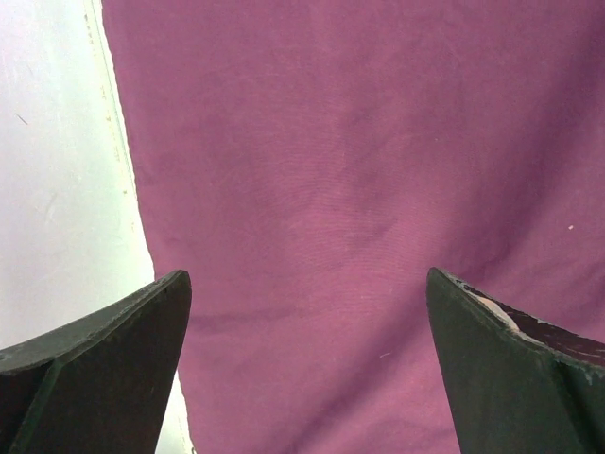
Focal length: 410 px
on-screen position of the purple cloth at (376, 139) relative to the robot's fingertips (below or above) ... above
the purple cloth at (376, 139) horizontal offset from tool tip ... right 5 centimeters
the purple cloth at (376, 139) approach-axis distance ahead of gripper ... 15 centimeters
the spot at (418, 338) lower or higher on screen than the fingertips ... lower
